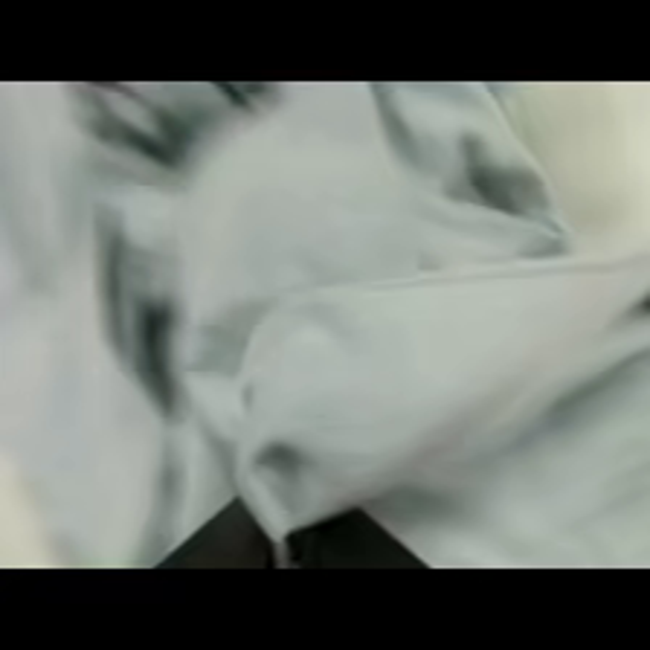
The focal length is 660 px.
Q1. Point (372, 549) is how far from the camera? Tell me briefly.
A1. 13.9 cm.

